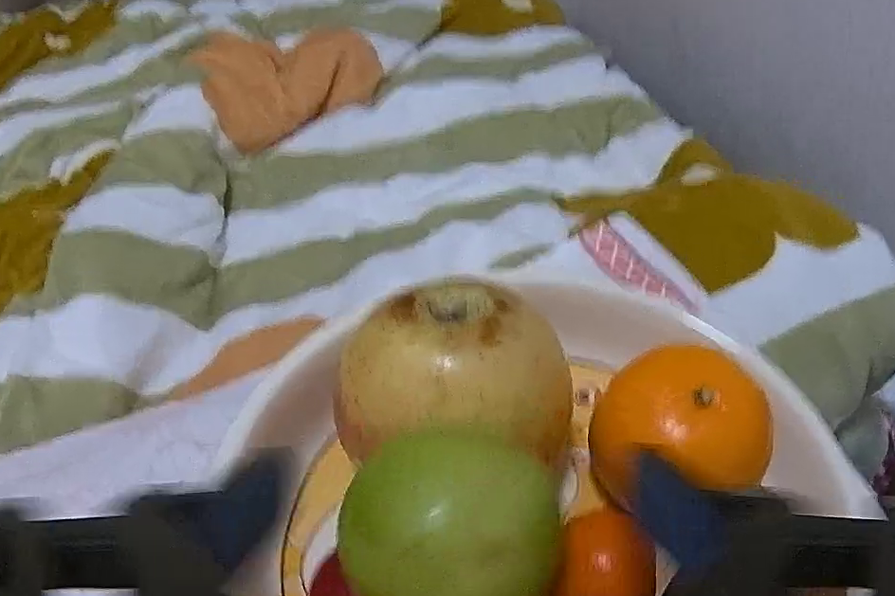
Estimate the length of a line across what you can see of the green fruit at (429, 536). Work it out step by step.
Actual size ≈ 5.0 cm
Opposite edges: (339, 529), (560, 548)
Apparent size = √((560 − 339)² + (548 − 529)²) = 222 px
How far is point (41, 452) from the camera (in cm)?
25.2
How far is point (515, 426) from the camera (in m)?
0.193
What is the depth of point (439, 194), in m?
0.637
